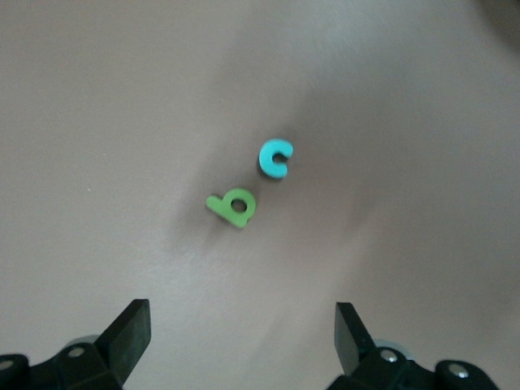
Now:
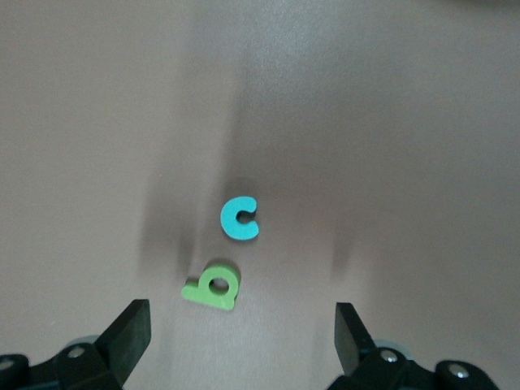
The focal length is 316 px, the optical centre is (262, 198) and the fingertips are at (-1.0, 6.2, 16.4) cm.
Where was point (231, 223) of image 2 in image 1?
[266, 160]
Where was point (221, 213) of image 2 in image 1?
[262, 148]
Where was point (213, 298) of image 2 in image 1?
[231, 214]
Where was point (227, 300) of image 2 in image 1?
[241, 219]
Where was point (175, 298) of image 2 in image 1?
[198, 202]
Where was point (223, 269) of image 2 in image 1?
[246, 193]
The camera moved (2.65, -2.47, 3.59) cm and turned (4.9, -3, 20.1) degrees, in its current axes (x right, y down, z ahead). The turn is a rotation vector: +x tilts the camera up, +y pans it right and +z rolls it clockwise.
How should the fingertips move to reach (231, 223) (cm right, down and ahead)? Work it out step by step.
Same point in image 1: (266, 160)
Lens distortion: small
Corrected for the turn = (266, 160) rotated by (-4.9, 3, -20.1) degrees = (274, 185)
Parallax in x = 274 − 231 = 43 px
Pixels from centre = 274 − 262 = 12 px
Depth = (focal length × move right − pixels from centre × move ahead) / parallax = (316 × 2.65 − 12 × 3.59) / 43 = (837.4 − 43.08) / 43 = 794.32 / 43 = 18.5 cm
Right of the camera = (x − centre x) × depth / focal length = (231 − 262) × 18.5 / 316 = -1.8 cm
Down from the camera = (y − centre y) × depth / focal length = (223 − 198) × 18.5 / 316 = 1.5 cm
Offset = (right, down, depth) − fingertips = (-1.8, 1.5, 18.5) − (-1.0, 6.2, 16.4) = (-0.8, -4.7, 2.1) cm
Is that point where the fingertips would close? no
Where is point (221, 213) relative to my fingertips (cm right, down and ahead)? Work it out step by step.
Same point in image 1: (262, 148)
Lens distortion: small
Corrected for the turn = (262, 148) rotated by (-4.9, 3, -20.1) degrees = (266, 175)
Parallax in x = 266 − 221 = 45 px
Pixels from centre = 266 − 262 = 4 px
Depth = (focal length × move right − pixels from centre × move ahead) / parallax = (316 × 2.65 − 4 × 3.59) / 45 = (837.4 − 14.36) / 45 = 823.04 / 45 = 18.3 cm
Right of the camera = (x − centre x) × depth / focal length = (221 − 262) × 18.3 / 316 = -2.4 cm
Down from the camera = (y − centre y) × depth / focal length = (213 − 198) × 18.3 / 316 = 0.9 cm
Offset = (right, down, depth) − fingertips = (-2.4, 0.9, 18.3) − (-1.0, 6.2, 16.4) = (-1.4, -5.3, 1.9) cm
Is that point where the fingertips would close? no
